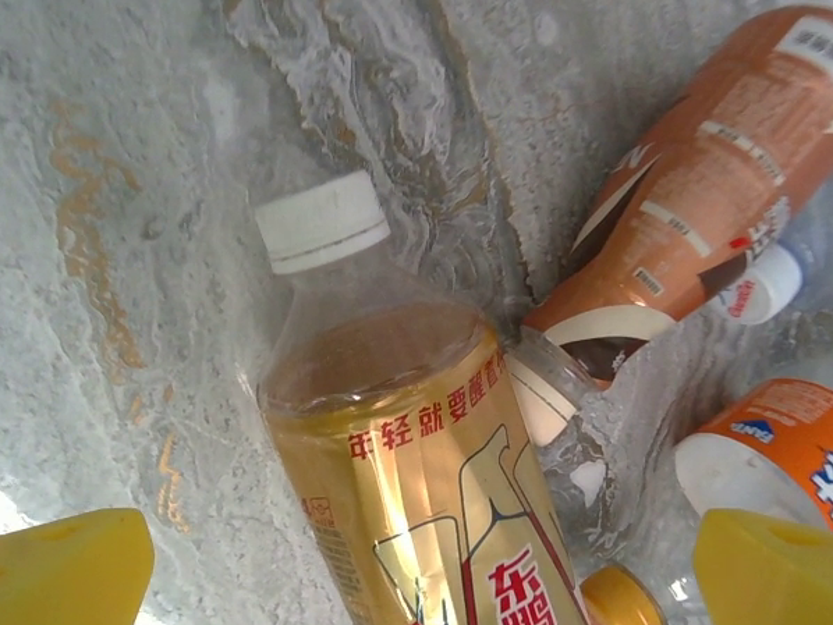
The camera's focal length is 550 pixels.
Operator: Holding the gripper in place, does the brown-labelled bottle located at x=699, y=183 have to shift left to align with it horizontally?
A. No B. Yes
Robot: B. Yes
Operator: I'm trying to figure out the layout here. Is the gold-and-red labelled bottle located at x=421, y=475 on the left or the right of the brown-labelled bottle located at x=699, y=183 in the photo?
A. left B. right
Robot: A. left
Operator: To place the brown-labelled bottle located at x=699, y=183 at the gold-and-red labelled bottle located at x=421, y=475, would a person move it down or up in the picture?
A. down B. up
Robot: A. down
